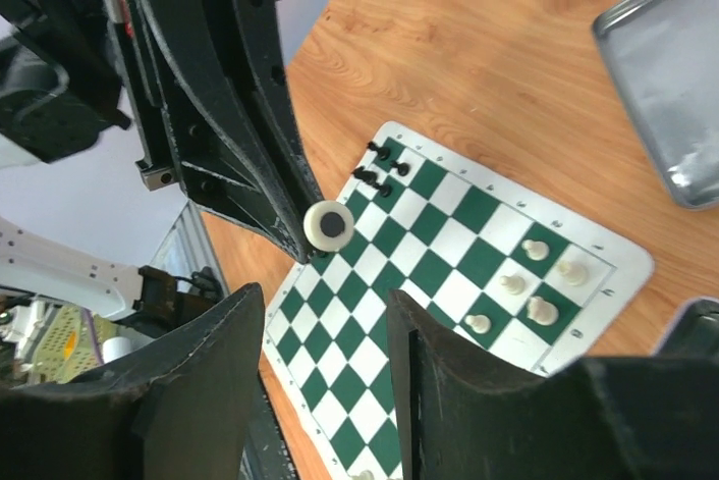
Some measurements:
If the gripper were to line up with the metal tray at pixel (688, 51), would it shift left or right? Right, as far as I can tell.
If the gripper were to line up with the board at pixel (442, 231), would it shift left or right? Right, as far as I can tell.
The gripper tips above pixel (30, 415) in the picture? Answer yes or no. Yes.
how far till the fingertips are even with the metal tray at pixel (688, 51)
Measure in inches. That'd be 9 in.
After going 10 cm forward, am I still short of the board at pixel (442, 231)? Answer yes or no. Yes
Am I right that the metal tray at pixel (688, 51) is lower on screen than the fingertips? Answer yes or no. No.
